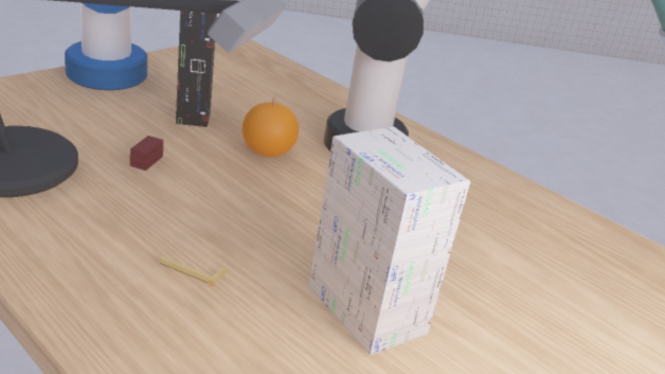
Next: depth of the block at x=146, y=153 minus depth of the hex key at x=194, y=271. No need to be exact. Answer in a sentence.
Relative to the camera, the block at x=146, y=153 is deeper than the hex key at x=194, y=271 by 14 centimeters.
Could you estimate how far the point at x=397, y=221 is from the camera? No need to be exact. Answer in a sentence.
The estimated depth of the point at x=397, y=221 from the camera is 52 centimeters.
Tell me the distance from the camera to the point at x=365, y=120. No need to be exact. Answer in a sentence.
Looking through the camera, the point at x=365, y=120 is about 85 centimeters away.
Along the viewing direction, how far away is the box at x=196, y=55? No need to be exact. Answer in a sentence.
Relative to the camera, the box at x=196, y=55 sits at a depth of 84 centimeters.
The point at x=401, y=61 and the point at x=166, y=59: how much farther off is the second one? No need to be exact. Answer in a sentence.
The depth of the point at x=166, y=59 minus the depth of the point at x=401, y=61 comes out to 24 centimeters.
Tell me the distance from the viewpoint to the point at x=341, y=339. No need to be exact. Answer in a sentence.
From the lens, the point at x=341, y=339 is about 59 centimeters away.
